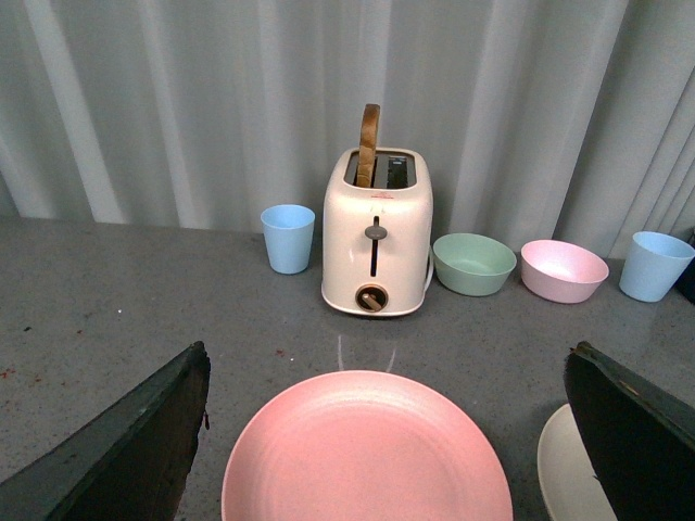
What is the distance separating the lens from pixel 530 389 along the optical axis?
46.4 cm

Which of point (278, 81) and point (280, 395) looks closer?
point (280, 395)

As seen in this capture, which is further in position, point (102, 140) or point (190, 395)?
point (102, 140)

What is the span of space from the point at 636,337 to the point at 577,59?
0.363 meters

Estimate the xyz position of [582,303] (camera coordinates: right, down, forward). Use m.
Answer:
(0.330, 0.051, 0.604)

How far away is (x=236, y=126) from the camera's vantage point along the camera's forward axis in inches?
26.80

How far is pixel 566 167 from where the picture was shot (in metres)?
0.630

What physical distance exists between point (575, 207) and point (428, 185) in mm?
319

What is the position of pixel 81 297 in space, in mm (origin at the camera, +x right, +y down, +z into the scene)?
(-359, 42, 583)

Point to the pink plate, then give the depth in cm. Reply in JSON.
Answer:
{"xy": [364, 450], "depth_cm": 39.4}

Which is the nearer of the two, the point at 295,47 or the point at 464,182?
the point at 295,47

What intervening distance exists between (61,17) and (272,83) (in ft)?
0.980

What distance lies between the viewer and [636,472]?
0.255 ft

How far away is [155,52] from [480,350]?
22.91 inches

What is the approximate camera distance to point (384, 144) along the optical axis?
0.669 metres

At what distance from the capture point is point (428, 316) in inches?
22.43

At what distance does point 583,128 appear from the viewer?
1.966 feet

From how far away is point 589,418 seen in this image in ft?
0.295
